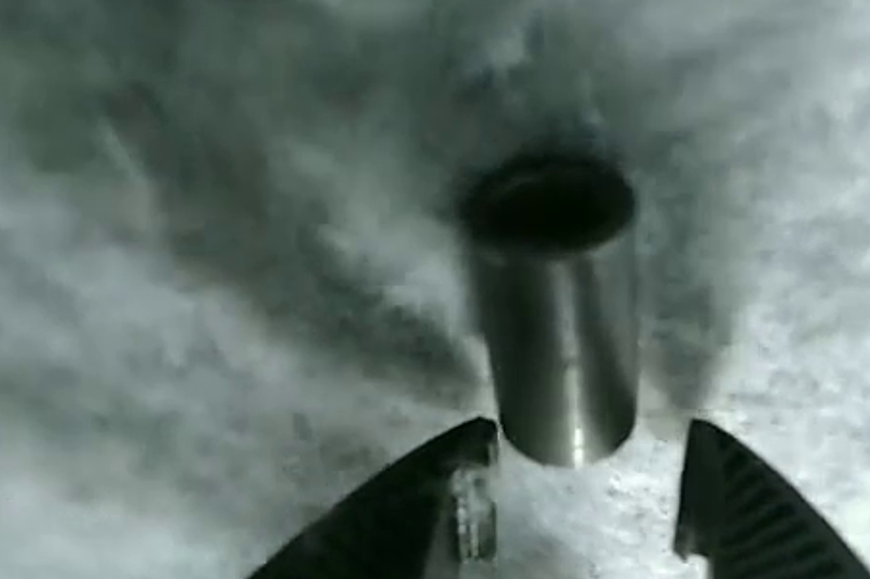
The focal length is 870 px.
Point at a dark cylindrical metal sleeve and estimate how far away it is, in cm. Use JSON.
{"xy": [550, 219], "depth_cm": 9.4}
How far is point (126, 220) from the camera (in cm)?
10.5
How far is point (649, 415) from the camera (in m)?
0.123
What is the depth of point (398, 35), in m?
0.088
